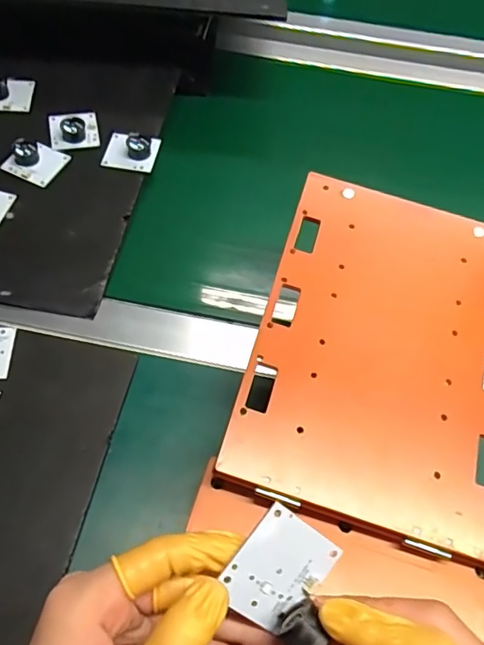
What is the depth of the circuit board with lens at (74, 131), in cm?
48.2
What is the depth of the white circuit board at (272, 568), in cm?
21.5
